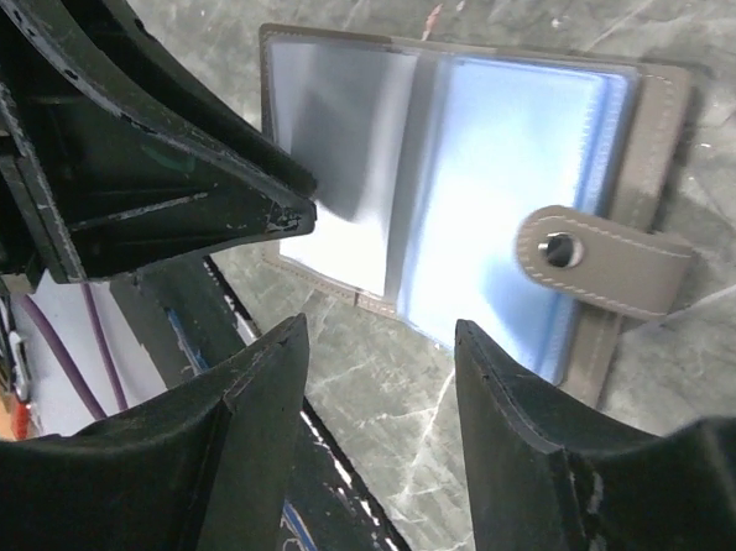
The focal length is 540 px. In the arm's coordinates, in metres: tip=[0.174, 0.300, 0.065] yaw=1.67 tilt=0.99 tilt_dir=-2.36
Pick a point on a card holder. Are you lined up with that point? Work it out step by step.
Card holder: at (384, 82)
Going straight down, the gripper lands at: (473, 302)
Offset right in the image ≈ -0.037 m
Offset up in the image ≈ 0.075 m
Image right, in the arm's axes = (cos(yaw), sin(yaw)) = (cos(1.67), sin(1.67)) = (-0.099, 0.995)
Image up, in the arm's axes = (-sin(yaw), cos(yaw)) = (-0.995, -0.099)
Move = offset right · image right + offset up · image up = -0.037 · (-0.099, 0.995) + 0.075 · (-0.995, -0.099) = (-0.071, -0.044) m
Goal = tip + move = (0.174, 0.300) + (-0.071, -0.044) = (0.103, 0.256) m
Length of the move = √((-0.071)² + (-0.044)²) = 0.084 m
Lined up (within 0.02 m)? 0.084 ≥ 0.02, so no
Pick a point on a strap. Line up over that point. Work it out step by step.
Strap: at (614, 264)
Going straight down, the gripper lands at: (473, 302)
Offset right in the image ≈ 0.052 m
Offset up in the image ≈ 0.021 m
Image right, in the arm's axes = (cos(yaw), sin(yaw)) = (cos(1.67), sin(1.67)) = (-0.099, 0.995)
Image up, in the arm's axes = (-sin(yaw), cos(yaw)) = (-0.995, -0.099)
Move = offset right · image right + offset up · image up = 0.052 · (-0.099, 0.995) + 0.021 · (-0.995, -0.099) = (-0.026, 0.050) m
Goal = tip + move = (0.174, 0.300) + (-0.026, 0.050) = (0.148, 0.350) m
Length of the move = √((-0.026)² + 0.050²) = 0.056 m
Already lined up (within 0.02 m)? 0.056 ≥ 0.02, so no
